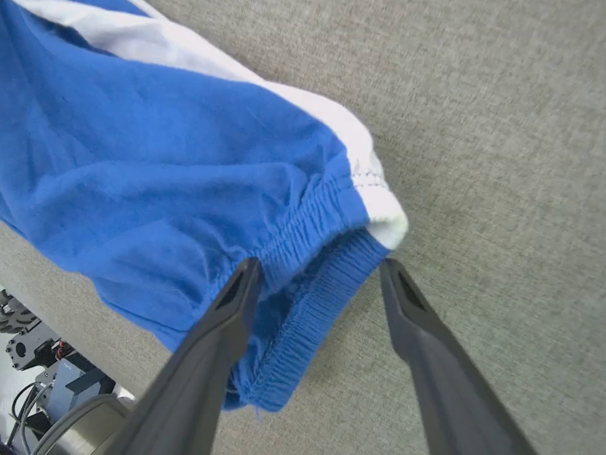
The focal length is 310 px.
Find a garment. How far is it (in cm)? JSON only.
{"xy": [140, 158], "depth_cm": 14.8}
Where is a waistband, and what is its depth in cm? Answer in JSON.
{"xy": [303, 222], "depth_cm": 11.2}
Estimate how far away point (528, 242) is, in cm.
12.1
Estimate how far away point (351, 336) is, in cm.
14.4
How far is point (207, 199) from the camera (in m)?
0.136
